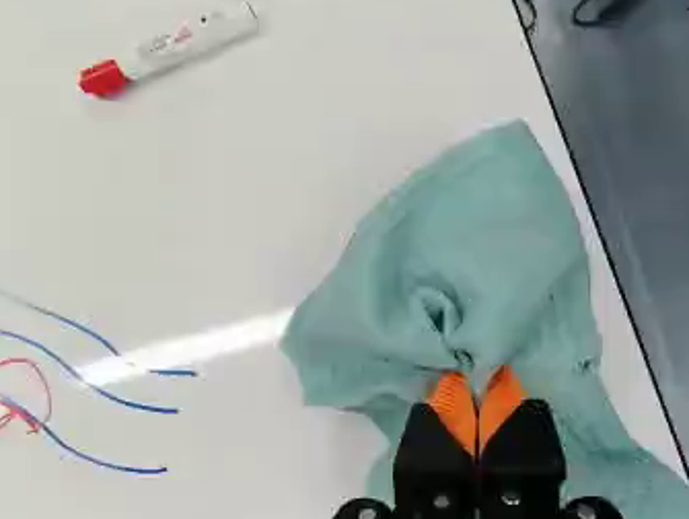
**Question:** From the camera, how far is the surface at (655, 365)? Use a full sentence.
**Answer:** The camera's distance to the surface at (655, 365) comes out to 921 millimetres.

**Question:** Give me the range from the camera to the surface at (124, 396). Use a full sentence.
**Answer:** Relative to the camera, the surface at (124, 396) sits at a depth of 338 millimetres.

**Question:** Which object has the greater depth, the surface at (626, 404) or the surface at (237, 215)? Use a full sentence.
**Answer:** Of the pair the surface at (626, 404) and the surface at (237, 215), the one farther out is the surface at (237, 215).

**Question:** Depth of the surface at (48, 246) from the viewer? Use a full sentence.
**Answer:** The surface at (48, 246) has a depth from the camera of 375 millimetres.

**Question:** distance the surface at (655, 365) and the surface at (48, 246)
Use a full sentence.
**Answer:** From the surface at (655, 365) to the surface at (48, 246) it is 1028 millimetres.

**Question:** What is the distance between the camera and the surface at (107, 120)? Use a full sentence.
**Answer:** The distance between the lens and the surface at (107, 120) is 386 millimetres.

